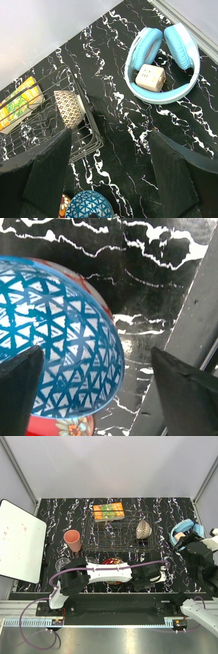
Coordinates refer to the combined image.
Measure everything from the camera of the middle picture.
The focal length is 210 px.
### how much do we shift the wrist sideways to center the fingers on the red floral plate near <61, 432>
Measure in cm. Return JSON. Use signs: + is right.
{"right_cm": -4.3}

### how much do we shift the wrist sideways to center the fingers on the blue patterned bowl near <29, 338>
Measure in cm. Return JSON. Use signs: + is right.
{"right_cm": -5.7}

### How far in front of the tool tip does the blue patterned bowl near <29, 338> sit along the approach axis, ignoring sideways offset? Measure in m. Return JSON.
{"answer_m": 0.022}

